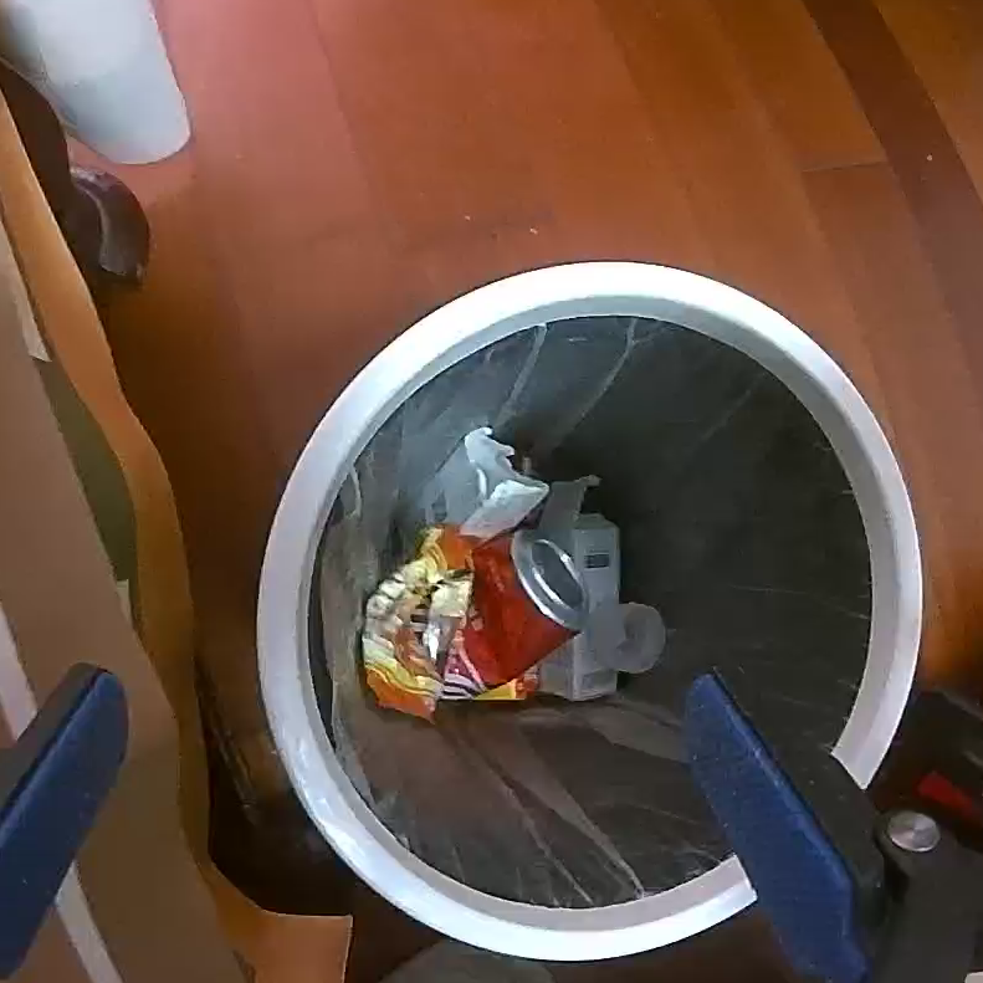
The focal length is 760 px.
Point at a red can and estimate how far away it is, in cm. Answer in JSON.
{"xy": [522, 615], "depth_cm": 38.6}
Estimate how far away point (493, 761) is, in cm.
36.2
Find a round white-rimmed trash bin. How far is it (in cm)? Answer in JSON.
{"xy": [543, 829], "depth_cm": 29.0}
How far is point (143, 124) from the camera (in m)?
0.46
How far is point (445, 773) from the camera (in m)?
0.32
